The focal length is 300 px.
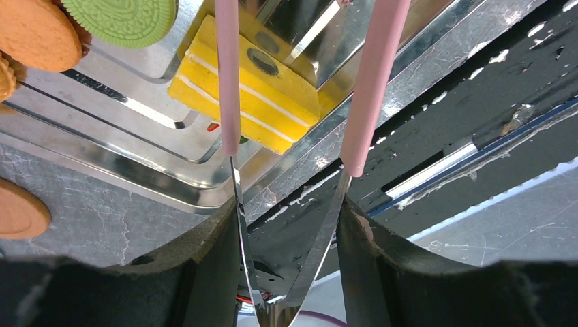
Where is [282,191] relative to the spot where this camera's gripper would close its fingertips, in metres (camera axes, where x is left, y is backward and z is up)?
(0.007, -0.077, -0.002)

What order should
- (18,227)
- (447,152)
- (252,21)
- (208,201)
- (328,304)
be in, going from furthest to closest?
(328,304)
(18,227)
(208,201)
(447,152)
(252,21)

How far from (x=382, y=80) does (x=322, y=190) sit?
13.8cm

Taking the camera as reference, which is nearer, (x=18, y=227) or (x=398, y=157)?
(x=398, y=157)

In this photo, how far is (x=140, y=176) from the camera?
7.94 inches

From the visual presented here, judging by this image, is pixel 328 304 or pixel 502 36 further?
pixel 328 304

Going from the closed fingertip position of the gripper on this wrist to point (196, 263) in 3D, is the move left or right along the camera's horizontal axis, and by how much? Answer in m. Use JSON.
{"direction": "left", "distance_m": 0.021}

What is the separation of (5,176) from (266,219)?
19.2 centimetres

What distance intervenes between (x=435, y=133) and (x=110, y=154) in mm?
211

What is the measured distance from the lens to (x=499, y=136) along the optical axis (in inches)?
7.41

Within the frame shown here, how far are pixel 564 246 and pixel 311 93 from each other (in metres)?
0.32

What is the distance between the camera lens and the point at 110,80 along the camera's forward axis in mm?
155

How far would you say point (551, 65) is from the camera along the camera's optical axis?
0.15m

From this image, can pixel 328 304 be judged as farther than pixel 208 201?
Yes

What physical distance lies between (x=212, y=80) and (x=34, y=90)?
0.11m

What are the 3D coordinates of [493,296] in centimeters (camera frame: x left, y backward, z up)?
(-2.5, -3.6, -1.6)

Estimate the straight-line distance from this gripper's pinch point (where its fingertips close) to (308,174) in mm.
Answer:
66

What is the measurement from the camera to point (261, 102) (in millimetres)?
134

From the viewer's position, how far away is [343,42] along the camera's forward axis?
0.469 feet

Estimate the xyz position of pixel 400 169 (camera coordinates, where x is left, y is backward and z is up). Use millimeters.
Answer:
(-76, -209, -3)

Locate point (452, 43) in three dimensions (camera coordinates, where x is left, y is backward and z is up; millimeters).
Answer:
(-79, -145, 60)

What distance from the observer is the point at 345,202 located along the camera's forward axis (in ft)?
0.43

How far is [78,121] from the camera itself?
0.572ft

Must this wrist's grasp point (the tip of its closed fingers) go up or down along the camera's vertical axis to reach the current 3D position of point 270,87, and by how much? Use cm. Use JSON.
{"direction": "up", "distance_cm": 5.2}

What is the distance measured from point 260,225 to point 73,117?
0.16 meters

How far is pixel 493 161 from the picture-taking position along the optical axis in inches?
7.89

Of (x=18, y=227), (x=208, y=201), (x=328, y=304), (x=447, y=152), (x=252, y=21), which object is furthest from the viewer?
(x=328, y=304)
